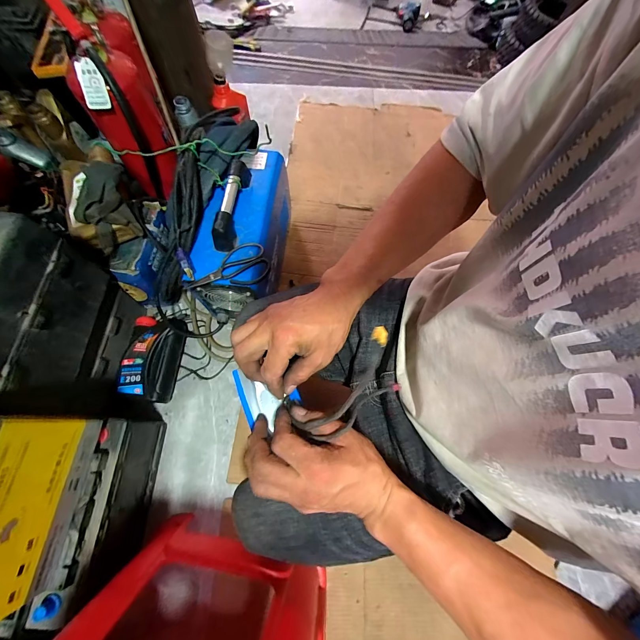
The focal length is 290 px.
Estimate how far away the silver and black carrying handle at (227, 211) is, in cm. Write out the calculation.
Edges: (241, 159), (220, 252)
Real span ≈ 19.5 cm
Span in pixels = √((241 - 220)² + (252 - 159)²) = 95 px
Distance = focal length × real span / span in pixels = 290 × 19.5 / 95 = 59.5 cm
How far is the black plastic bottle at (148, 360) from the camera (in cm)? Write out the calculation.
Edges: (174, 318), (153, 402)
Real span ≈ 21.6 cm
Span in pixels = √((174 - 153)² + (402 - 318)²) = 87 px
Distance = focal length × real span / span in pixels = 290 × 21.6 / 87 = 72.0 cm
